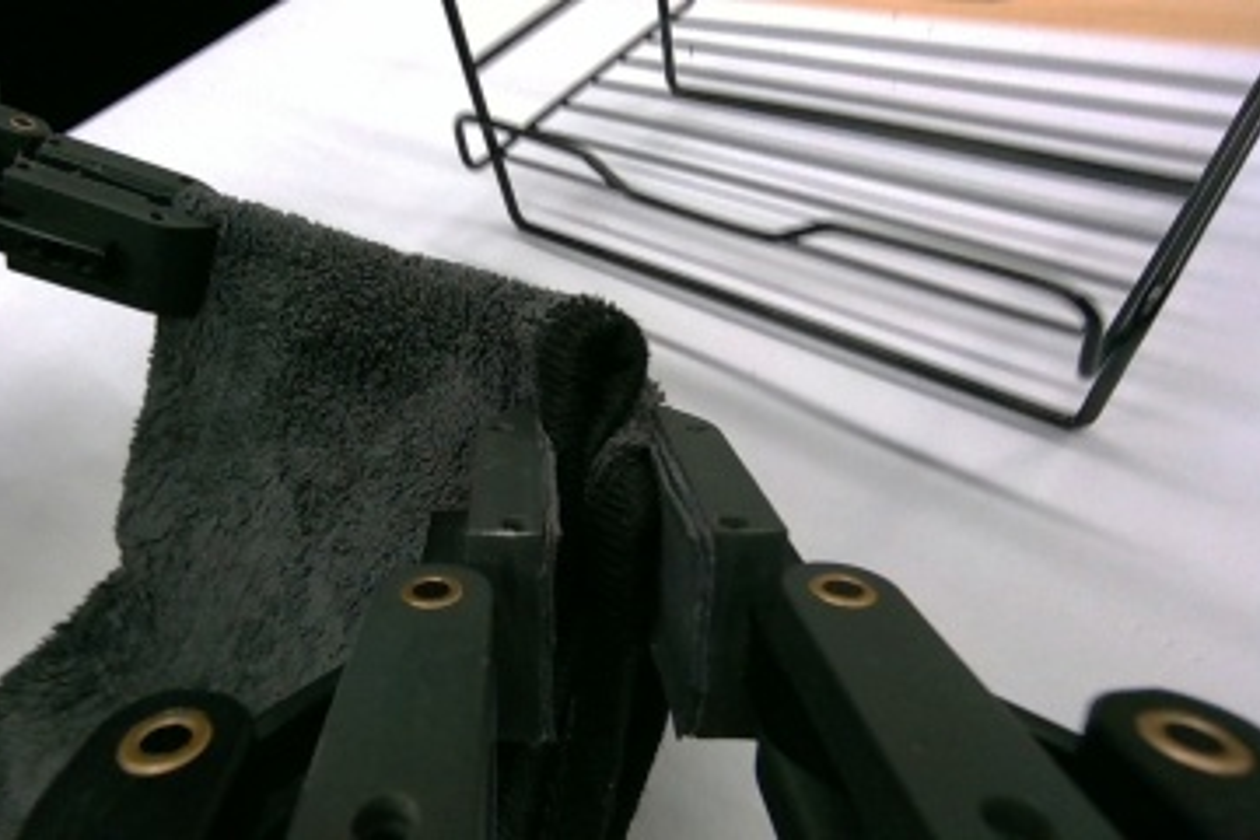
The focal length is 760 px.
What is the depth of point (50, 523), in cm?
25.4
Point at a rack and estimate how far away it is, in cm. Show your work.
Pixel: (932, 201)
Endpoints: (466, 165), (1193, 248)
Size in the image = √((1193 - 466)² + (248 - 165)²) = 732 px
Actual size ≈ 25.1 cm
Distance = focal length × actual size / size in the image = 760 × 25.1 / 732 = 26.1 cm
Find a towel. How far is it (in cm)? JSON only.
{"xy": [362, 348], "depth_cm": 13.3}
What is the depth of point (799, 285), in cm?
24.4
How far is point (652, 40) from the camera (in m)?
0.375
